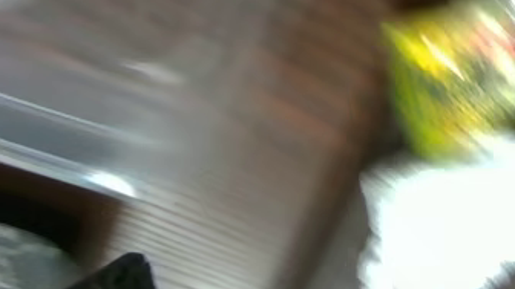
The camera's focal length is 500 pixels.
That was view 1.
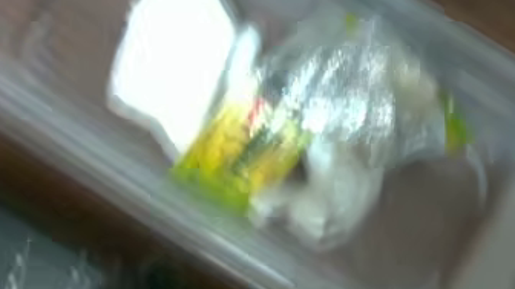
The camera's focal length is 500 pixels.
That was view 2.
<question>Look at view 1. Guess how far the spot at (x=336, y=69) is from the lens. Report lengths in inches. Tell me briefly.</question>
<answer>Close to 8.5 inches.</answer>
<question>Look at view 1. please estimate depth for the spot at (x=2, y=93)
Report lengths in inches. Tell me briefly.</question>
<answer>Around 8.6 inches.</answer>
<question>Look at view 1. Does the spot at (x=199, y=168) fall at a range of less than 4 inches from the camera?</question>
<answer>nope</answer>
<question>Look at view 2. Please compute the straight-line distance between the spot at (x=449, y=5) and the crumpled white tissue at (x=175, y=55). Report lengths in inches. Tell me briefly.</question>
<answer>About 7.0 inches.</answer>
